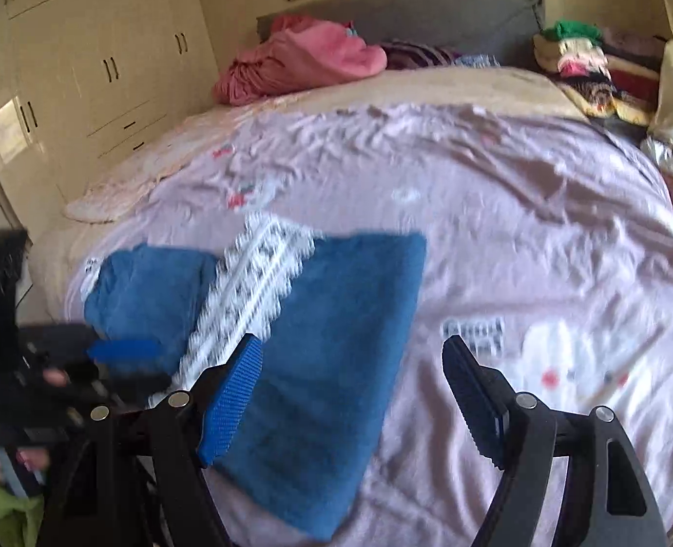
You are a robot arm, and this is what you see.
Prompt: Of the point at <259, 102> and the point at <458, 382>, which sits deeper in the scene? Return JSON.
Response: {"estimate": "point at <259, 102>"}

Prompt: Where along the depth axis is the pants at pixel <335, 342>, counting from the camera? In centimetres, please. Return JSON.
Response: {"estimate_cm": 20.2}

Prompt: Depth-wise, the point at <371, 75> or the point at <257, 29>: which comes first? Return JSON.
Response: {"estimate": "point at <371, 75>"}

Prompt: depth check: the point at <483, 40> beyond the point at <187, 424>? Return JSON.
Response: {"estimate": true}

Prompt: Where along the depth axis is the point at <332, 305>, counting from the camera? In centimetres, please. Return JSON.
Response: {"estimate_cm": 22.3}

